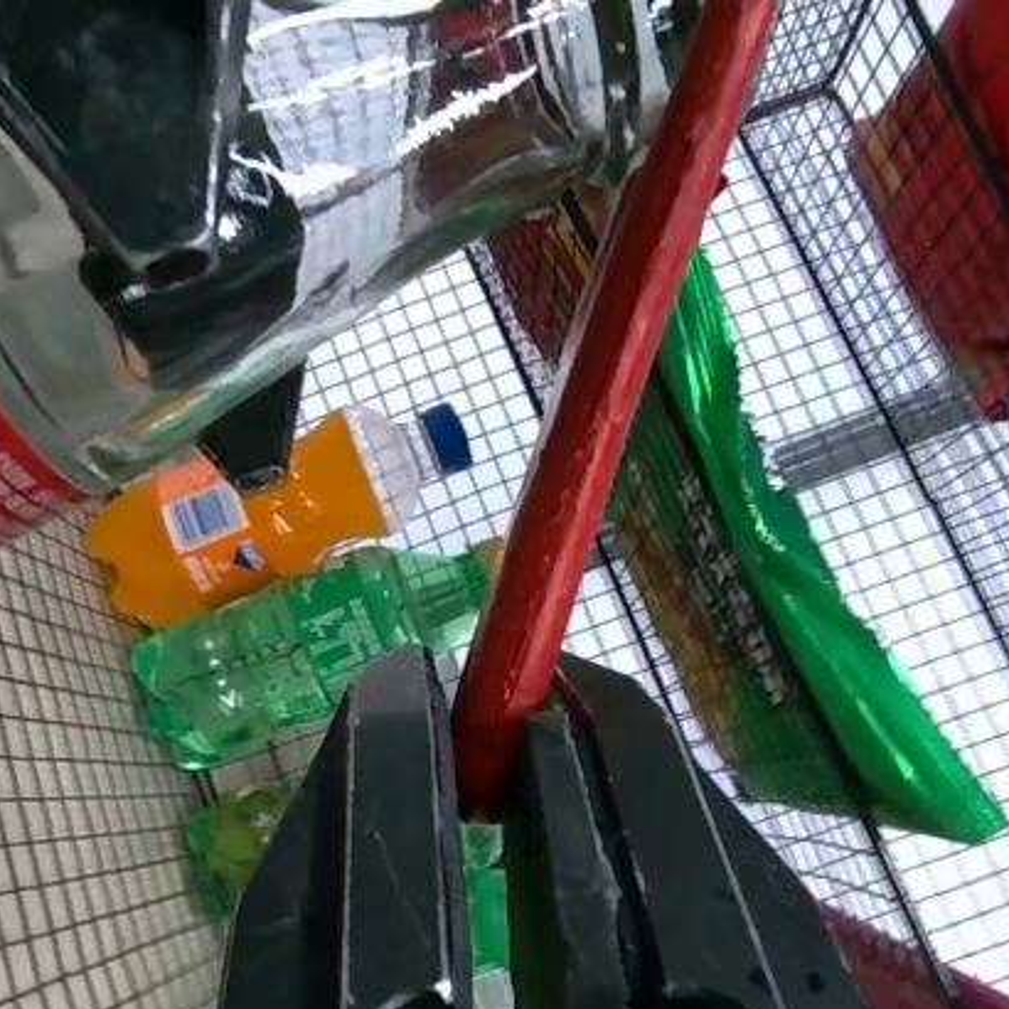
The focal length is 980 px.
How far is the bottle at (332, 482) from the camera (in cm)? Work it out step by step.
Physical span ≈ 16.4 cm
Opposite edges: (114, 570), (464, 430)
Apparent span = sqrt((464 - 114)^2 + (570 - 430)^2) = 377 px
Distance from the camera = focal length * physical span / apparent span = 980 * 16.4 / 377 = 42.6 cm
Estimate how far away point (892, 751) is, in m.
0.217
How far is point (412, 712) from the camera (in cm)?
8.2
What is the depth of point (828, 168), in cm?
43.5
